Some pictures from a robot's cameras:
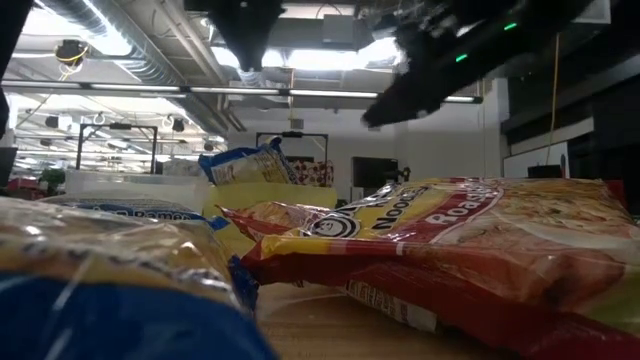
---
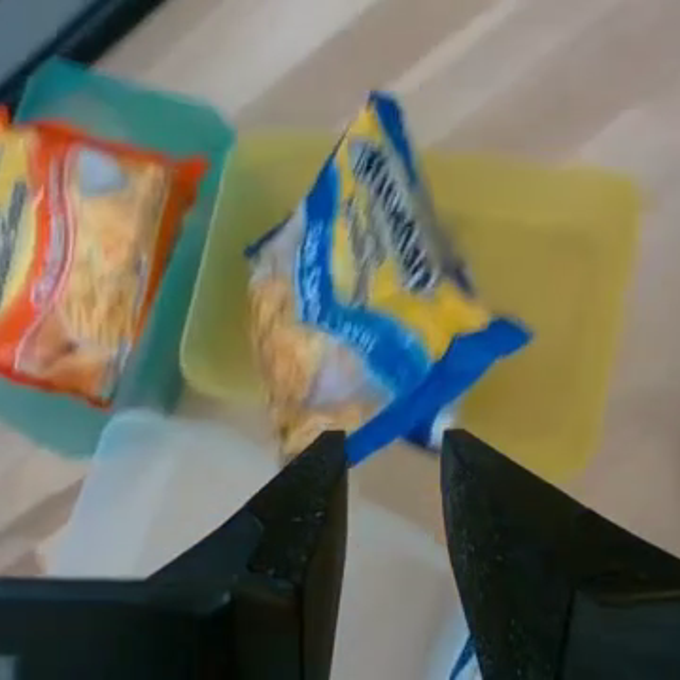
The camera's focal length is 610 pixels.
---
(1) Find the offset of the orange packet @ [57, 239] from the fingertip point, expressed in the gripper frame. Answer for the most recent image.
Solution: Left 0.145 meters, up 0.004 meters, forward 0.199 meters
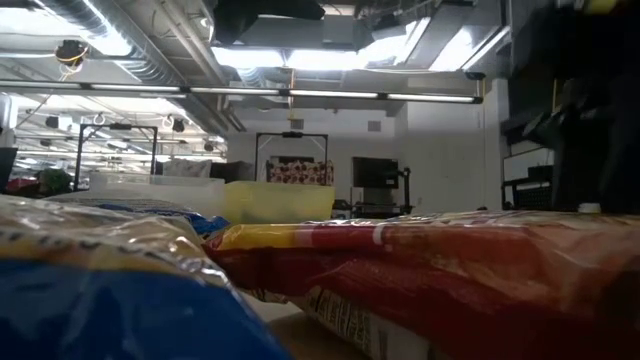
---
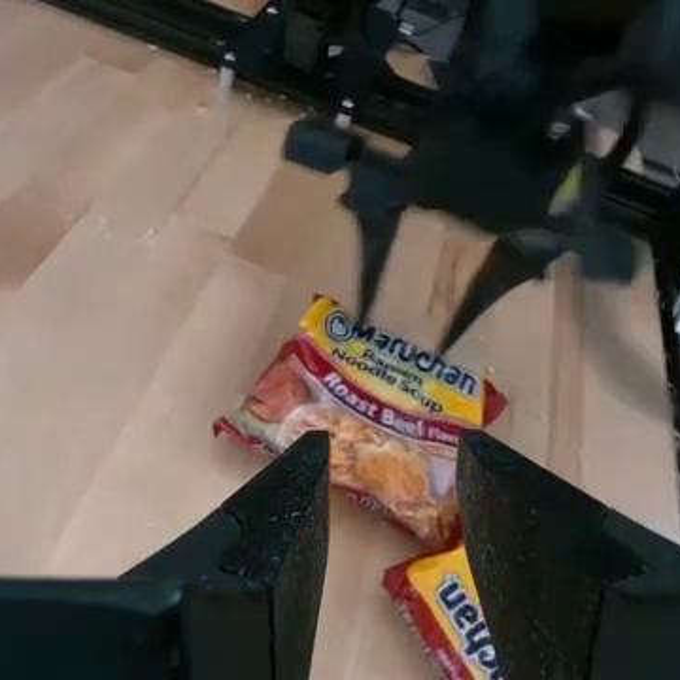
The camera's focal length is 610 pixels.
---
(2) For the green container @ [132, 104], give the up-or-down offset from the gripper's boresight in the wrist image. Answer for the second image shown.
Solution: Up 0.065 meters
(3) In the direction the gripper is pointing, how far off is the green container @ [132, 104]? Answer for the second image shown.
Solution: 0.239 meters
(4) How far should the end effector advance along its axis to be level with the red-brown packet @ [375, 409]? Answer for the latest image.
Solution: 0.200 meters
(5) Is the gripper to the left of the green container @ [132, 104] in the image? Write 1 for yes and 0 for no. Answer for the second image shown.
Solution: 0
